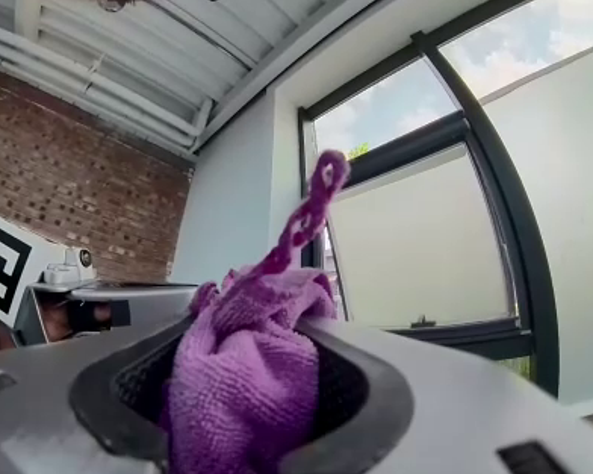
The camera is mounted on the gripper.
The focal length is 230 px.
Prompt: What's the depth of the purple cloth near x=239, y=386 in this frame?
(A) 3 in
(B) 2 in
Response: A

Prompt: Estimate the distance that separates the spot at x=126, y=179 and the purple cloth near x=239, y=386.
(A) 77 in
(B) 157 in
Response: A

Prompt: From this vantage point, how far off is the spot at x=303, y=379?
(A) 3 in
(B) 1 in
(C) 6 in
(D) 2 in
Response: A

